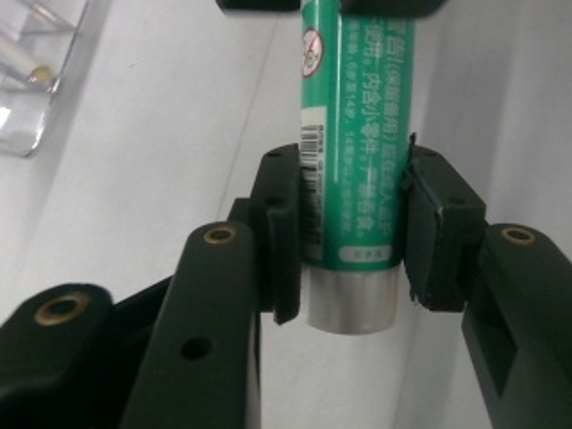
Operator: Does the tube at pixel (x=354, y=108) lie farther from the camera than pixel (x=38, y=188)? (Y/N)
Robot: N
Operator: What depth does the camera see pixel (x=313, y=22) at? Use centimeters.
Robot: 8.0 cm or so.
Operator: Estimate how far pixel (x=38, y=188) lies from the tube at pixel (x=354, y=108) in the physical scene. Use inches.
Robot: Just about 8.6 in.
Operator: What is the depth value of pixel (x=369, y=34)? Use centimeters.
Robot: Roughly 7.6 cm.
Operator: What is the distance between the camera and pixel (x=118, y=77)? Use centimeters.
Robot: Its depth is about 22.8 cm.
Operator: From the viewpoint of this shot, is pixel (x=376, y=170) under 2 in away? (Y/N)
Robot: N
